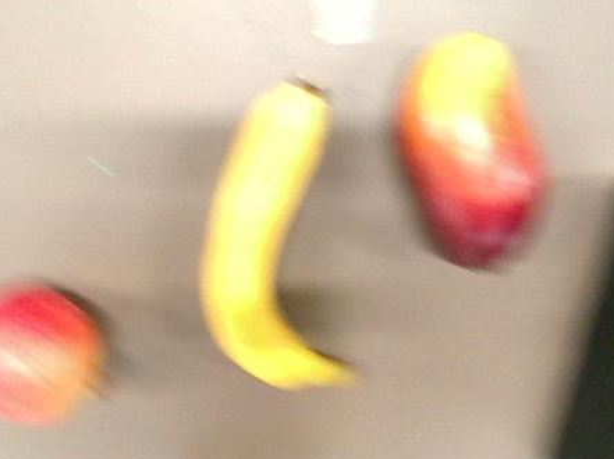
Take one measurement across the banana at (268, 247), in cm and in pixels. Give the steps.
True size ≈ 17.2 cm
Edge pixels: (256, 98), (281, 387)
Apparent size = √((281 − 256)² + (387 − 98)²) = 290 px
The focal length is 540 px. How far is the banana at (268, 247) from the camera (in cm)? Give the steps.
Depth = focal length × true size ÷ apparent size = 540 × 17.2 ÷ 290 = 32.0 cm
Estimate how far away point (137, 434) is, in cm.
39.1
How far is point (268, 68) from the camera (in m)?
0.292
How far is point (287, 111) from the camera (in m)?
0.275
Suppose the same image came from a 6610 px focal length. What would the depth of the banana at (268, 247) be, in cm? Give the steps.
Depth = focal length × true size ÷ apparent size = 6610 × 17.2 ÷ 290 = 392.0 cm
